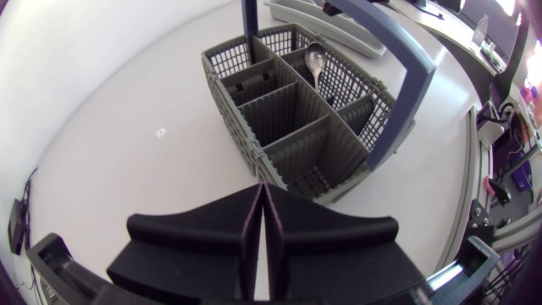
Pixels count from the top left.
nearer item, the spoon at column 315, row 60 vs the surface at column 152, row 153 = spoon at column 315, row 60
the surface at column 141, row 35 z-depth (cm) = 45.9
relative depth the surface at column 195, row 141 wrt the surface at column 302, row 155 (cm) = 8.9
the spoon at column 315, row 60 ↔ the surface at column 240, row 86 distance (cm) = 10.4
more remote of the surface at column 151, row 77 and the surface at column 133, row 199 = surface at column 151, row 77
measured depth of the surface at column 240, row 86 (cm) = 23.4
